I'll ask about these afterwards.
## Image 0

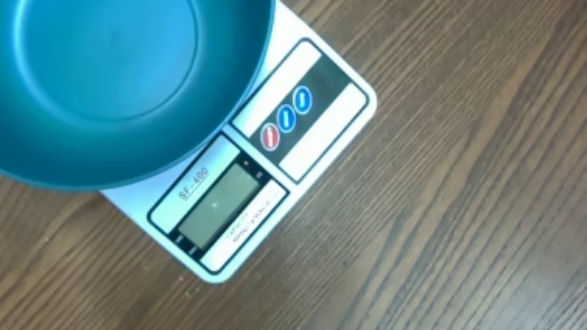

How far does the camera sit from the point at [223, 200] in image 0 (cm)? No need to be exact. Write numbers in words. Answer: Twenty-nine centimetres.
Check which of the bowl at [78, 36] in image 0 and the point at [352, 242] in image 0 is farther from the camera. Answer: The point at [352, 242] in image 0.
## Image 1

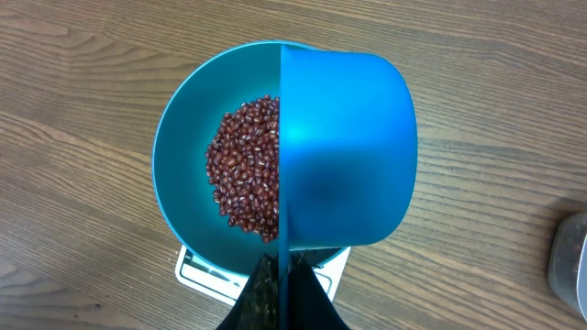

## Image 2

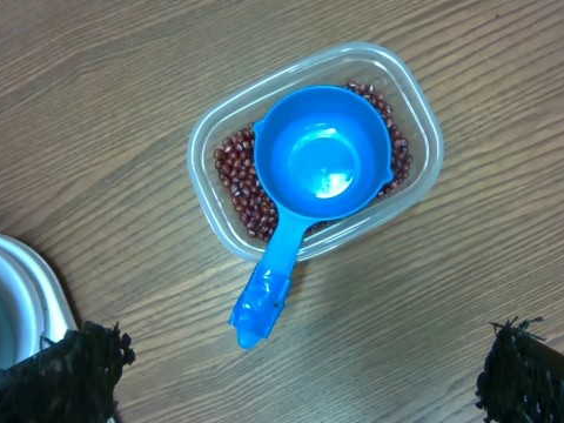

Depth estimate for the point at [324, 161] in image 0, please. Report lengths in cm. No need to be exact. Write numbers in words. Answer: Thirty-one centimetres.
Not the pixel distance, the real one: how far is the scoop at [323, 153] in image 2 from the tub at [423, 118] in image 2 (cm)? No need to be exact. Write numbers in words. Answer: Seven centimetres.
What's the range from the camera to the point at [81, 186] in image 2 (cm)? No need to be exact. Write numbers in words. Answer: Thirty-three centimetres.
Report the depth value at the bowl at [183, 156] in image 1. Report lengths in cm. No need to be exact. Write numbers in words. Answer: Twenty-five centimetres.
